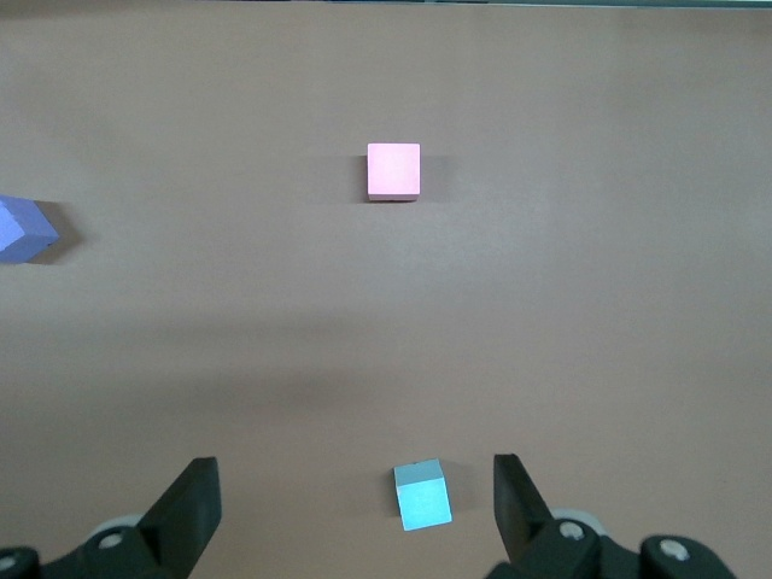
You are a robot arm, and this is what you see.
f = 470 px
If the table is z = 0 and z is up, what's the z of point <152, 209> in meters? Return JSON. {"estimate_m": 0.00}
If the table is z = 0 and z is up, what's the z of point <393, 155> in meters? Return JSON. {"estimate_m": 0.06}
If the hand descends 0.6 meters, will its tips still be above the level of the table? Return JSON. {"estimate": false}
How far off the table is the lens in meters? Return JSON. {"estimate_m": 0.62}
